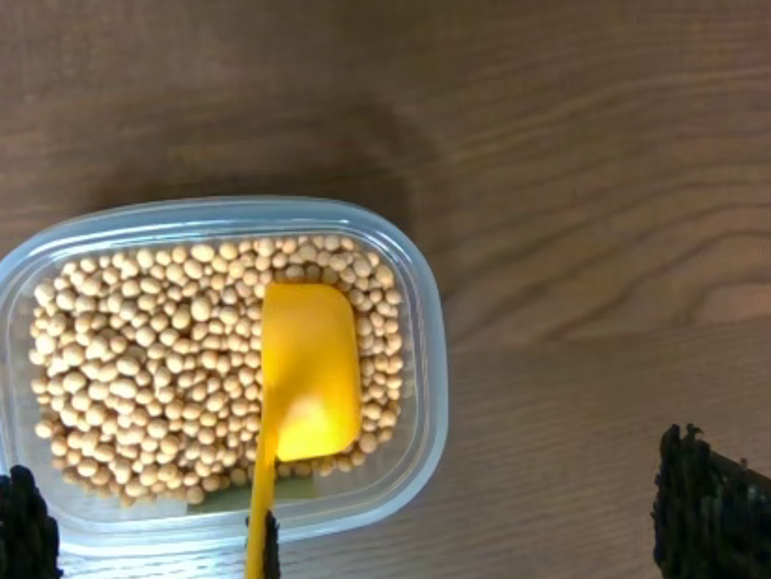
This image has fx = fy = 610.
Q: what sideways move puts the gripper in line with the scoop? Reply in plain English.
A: About 8 mm left.
